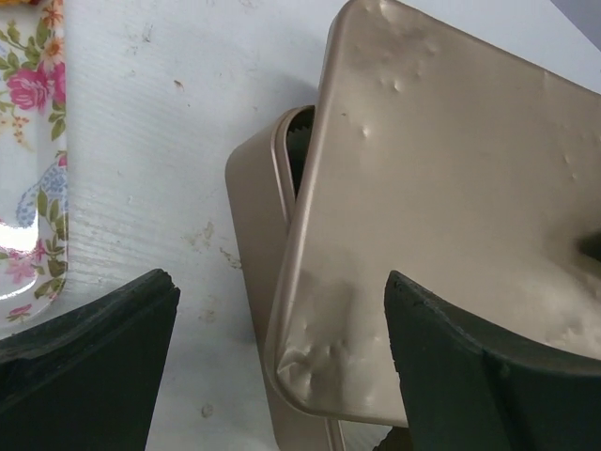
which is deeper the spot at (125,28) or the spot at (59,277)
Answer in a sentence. The spot at (125,28) sits farther back.
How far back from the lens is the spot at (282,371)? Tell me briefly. 5.8 in.
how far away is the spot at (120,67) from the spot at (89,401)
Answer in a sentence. I'd say 6.6 in.
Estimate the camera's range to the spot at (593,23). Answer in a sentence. It's roughly 20.8 in from the lens.
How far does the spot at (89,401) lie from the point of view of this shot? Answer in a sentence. Its depth is about 3.4 in.
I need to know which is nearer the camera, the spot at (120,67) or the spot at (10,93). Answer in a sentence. The spot at (10,93) is closest.
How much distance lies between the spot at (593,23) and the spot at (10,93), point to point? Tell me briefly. 25.5 in or so.
